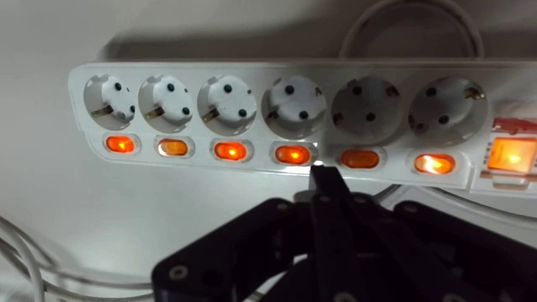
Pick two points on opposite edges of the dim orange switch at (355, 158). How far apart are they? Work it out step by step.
Actual size ~ 2.3 cm
Edges: (340, 158), (379, 158)
Size in the image = 379 - 340 = 39 px
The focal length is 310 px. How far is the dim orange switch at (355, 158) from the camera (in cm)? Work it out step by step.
Distance from the camera = focal length * actual size / size in the image = 310 * 2.3 / 39 = 18.3 cm
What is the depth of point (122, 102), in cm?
22.6
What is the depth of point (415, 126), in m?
0.188
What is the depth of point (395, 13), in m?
0.195
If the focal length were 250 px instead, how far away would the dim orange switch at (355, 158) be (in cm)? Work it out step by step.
Distance from the camera = focal length * actual size / size in the image = 250 * 2.3 / 39 = 14.7 cm
